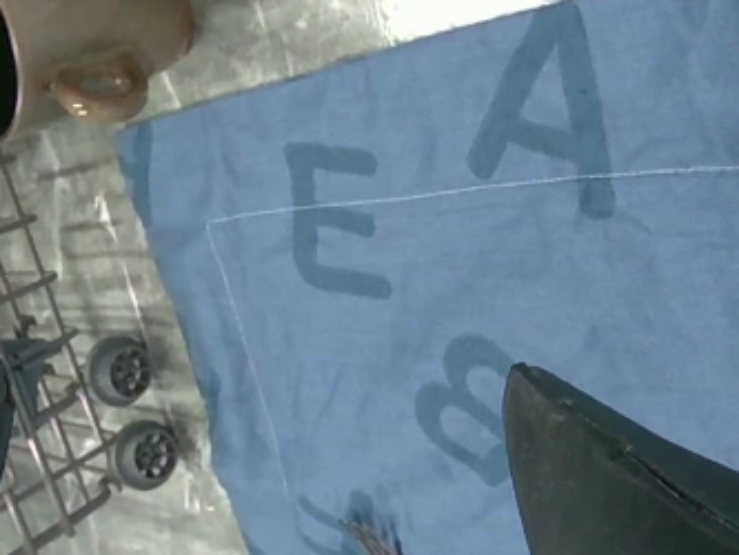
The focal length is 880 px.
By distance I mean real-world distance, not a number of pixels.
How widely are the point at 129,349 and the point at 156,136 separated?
11.6 cm

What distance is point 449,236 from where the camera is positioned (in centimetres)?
29.1

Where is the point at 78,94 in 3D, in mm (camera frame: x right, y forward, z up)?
(-93, 272, 59)

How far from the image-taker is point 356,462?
35.6 centimetres

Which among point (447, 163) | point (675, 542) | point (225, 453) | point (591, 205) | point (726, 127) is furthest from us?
point (225, 453)

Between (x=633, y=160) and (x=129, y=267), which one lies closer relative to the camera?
(x=633, y=160)

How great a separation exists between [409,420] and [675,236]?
12.7 centimetres

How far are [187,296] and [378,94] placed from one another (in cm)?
14.9

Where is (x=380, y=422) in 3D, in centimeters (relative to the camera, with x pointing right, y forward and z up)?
(0.4, 33.9, -5.6)

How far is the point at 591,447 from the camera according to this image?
11.0 centimetres

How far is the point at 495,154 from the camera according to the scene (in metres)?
0.270

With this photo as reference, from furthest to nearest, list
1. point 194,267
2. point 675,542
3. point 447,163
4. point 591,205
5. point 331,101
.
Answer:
point 194,267, point 331,101, point 447,163, point 591,205, point 675,542

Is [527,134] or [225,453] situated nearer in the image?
[527,134]

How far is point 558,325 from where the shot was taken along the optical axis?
0.900 ft

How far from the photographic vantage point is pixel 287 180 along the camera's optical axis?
330 millimetres

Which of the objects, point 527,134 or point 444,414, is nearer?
point 527,134

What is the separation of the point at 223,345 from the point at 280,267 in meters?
0.056

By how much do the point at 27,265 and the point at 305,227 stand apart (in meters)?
0.237

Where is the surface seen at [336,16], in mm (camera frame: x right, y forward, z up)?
(-12, 293, 87)

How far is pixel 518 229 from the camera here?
0.272m

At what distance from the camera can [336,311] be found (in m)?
0.336

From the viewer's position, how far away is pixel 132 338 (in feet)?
1.427

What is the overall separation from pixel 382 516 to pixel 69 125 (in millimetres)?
237
